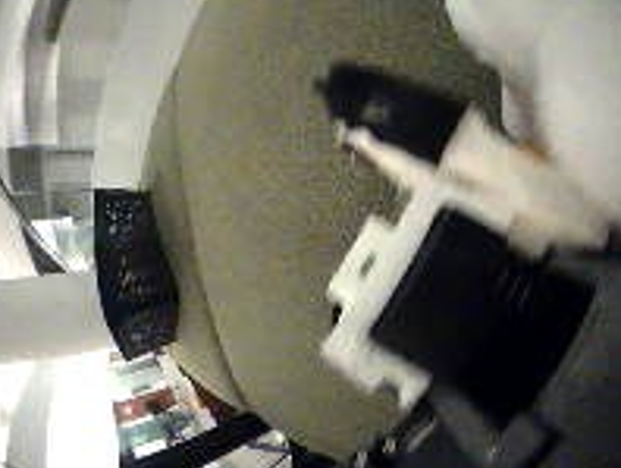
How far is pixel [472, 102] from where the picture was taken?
Looks like 7.4 cm.
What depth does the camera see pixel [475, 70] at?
Depth: 6.9 cm.
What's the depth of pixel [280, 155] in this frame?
Roughly 16.4 cm from the viewpoint.
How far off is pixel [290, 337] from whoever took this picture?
Its depth is about 18.5 cm.
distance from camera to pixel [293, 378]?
I'd say 19.3 cm.
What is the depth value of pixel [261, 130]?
Somewhere near 17.8 cm.
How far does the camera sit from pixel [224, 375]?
Roughly 33.6 cm from the viewpoint.
